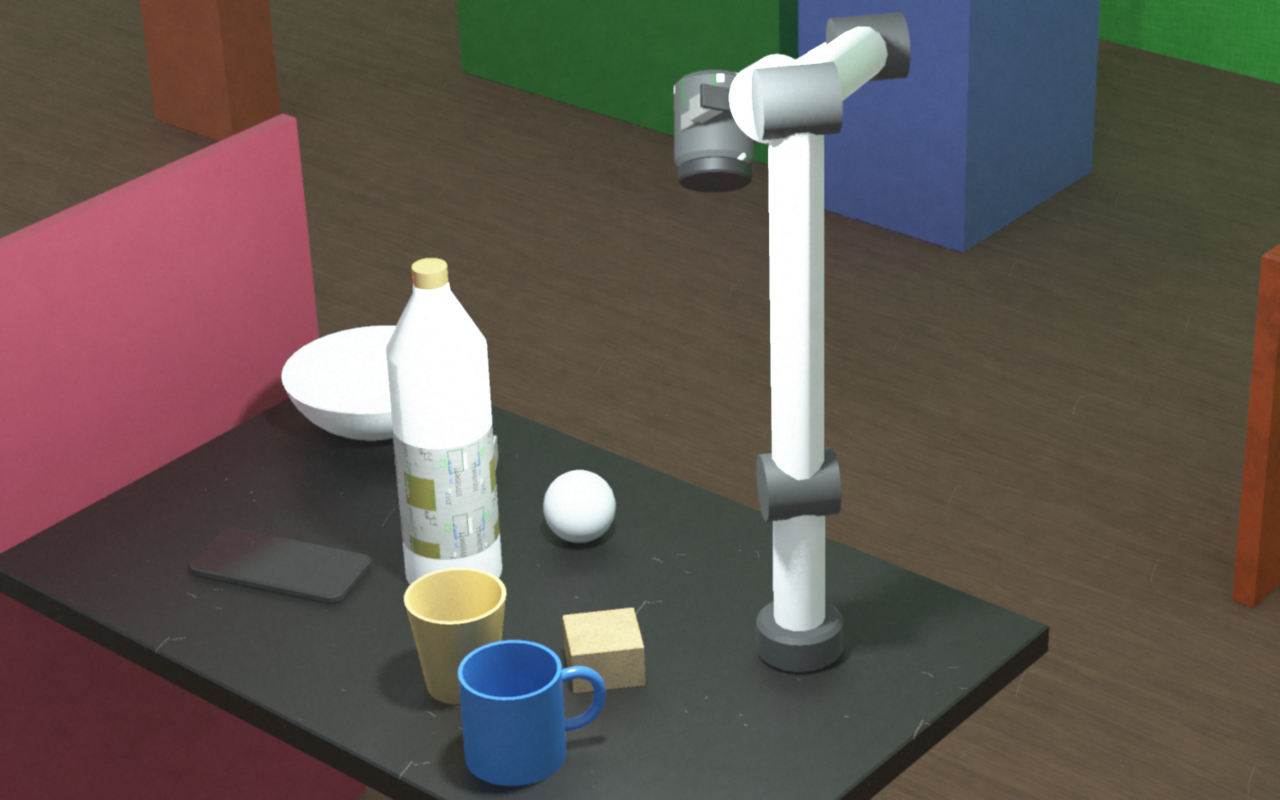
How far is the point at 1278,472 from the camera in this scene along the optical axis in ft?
11.187

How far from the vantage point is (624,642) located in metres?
2.297

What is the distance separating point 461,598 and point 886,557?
4.547ft

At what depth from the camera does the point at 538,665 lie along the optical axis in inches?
87.66

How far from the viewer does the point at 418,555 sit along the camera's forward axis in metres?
2.430

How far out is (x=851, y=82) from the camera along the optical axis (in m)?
2.172

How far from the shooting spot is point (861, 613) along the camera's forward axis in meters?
2.395

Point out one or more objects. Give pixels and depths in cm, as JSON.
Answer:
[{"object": "cup", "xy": [453, 623], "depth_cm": 224.0}, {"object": "jar", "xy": [710, 141], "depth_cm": 248.7}]

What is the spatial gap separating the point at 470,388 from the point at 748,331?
73.91 inches

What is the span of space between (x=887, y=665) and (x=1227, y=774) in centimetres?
100.6

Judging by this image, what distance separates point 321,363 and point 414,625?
561mm

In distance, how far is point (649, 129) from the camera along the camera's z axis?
489.2 cm

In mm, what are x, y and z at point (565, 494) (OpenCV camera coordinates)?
(-68, 86, 2476)

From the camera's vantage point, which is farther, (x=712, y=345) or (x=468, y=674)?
(x=712, y=345)

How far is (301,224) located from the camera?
9.327 ft

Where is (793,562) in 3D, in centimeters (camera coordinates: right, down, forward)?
(12.9, 13.7, 227.9)

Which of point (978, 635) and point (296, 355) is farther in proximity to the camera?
point (296, 355)

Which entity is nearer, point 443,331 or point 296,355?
point 443,331
